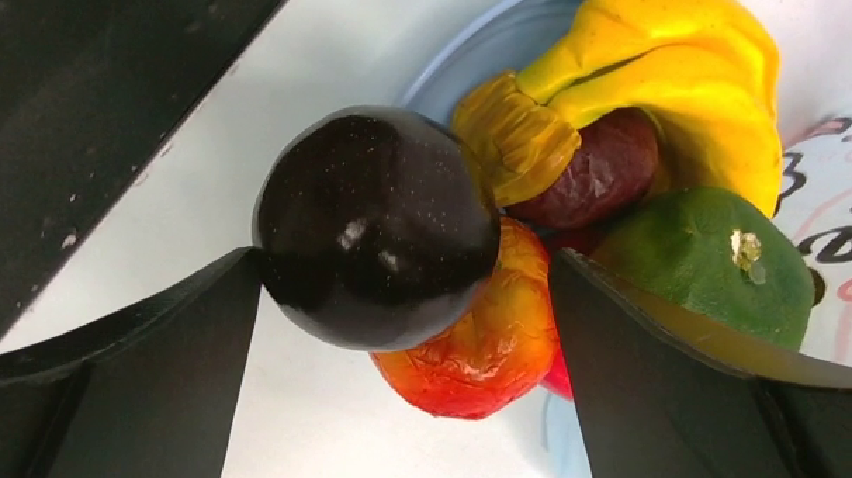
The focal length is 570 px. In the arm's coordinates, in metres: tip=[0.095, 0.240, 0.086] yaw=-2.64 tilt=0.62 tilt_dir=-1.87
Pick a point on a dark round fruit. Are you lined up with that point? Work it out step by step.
Dark round fruit: pixel (376, 222)
Spot straight below the gripper: (404, 253)
Error right in the image ~ -0.017 m
Error up in the image ~ 0.024 m
Image right, in the arm's axes = (cos(yaw), sin(yaw)) = (cos(-2.64), sin(-2.64)) = (-0.877, -0.481)
Image up, in the arm's axes = (-sin(yaw), cos(yaw)) = (0.481, -0.877)
Move = error right * image right + error up * image up = -0.017 * (-0.877, -0.481) + 0.024 * (0.481, -0.877) = (0.026, -0.013) m
Goal = tip + move = (0.095, 0.240) + (0.026, -0.013) = (0.121, 0.227) m
Distance to move = sqrt(0.026**2 + (-0.013)**2) = 0.029 m
Lined up (within 0.02 m)? 0.029 >= 0.02, so no
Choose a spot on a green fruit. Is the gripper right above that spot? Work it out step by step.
Green fruit: pixel (700, 248)
Spot straight below the gripper: (404, 253)
Error right in the image ~ 0.081 m
Error up in the image ~ -0.007 m
Image right, in the arm's axes = (cos(yaw), sin(yaw)) = (cos(-2.64), sin(-2.64)) = (-0.877, -0.481)
Image up, in the arm's axes = (-sin(yaw), cos(yaw)) = (0.481, -0.877)
Move = error right * image right + error up * image up = 0.081 * (-0.877, -0.481) + (-0.007) * (0.481, -0.877) = (-0.074, -0.033) m
Goal = tip + move = (0.095, 0.240) + (-0.074, -0.033) = (0.021, 0.207) m
Distance to move = sqrt((-0.074)**2 + (-0.033)**2) = 0.081 m
Lined up (within 0.02 m)? 0.081 >= 0.02, so no
